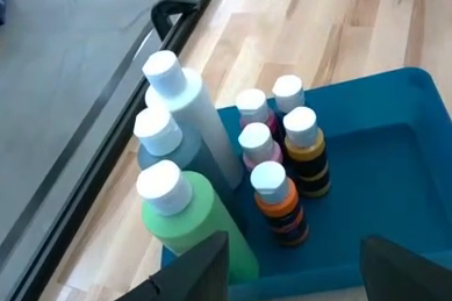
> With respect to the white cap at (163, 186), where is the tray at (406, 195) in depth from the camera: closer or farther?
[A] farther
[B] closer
A
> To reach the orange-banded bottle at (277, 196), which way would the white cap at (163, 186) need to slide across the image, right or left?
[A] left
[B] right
B
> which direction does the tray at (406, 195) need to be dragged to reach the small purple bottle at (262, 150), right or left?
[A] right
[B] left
B
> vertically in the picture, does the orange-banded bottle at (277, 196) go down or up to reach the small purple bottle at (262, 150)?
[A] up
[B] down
A
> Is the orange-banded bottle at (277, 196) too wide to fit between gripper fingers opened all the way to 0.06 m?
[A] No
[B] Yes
A
